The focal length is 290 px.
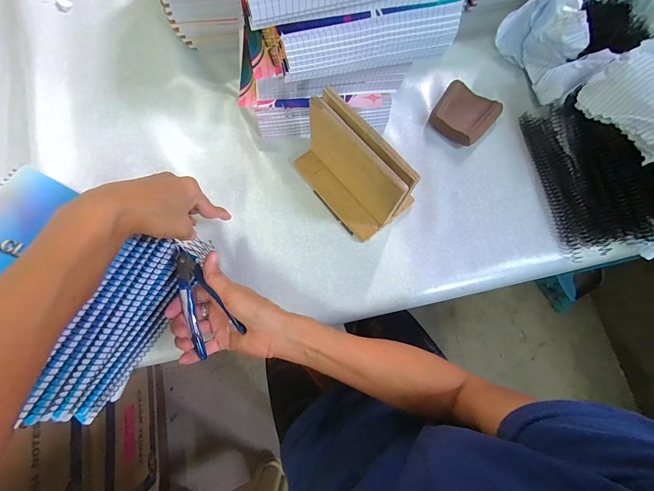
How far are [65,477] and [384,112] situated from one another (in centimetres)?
94.7

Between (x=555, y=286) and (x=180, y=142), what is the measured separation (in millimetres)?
1452

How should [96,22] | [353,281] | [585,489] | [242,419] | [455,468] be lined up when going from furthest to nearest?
[242,419] > [96,22] > [353,281] > [455,468] > [585,489]

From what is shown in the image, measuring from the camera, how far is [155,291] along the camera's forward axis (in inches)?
12.82

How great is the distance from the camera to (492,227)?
0.418m

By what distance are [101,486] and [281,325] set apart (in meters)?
0.787

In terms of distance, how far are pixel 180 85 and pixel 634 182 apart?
0.676 metres

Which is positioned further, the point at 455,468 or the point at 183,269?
the point at 183,269

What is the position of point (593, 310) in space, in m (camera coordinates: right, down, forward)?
(1.152, 0.281, 1.258)

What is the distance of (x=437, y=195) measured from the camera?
432 mm

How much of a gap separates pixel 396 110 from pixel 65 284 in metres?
0.467

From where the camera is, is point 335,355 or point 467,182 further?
point 467,182

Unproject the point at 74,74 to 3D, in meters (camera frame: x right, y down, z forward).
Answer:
(-0.402, -0.272, 0.464)

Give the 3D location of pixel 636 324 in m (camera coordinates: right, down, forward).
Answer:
(1.237, 0.315, 1.162)

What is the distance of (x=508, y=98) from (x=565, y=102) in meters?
0.082

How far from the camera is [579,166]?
42.9 centimetres

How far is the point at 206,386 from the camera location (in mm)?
1115

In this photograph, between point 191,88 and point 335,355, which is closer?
point 335,355

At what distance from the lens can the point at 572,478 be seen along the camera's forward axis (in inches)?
6.95

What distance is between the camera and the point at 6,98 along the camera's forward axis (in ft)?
1.466

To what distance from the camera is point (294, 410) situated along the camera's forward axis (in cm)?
54.0

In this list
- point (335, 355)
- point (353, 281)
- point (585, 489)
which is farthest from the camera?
point (353, 281)

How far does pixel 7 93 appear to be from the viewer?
44.9cm
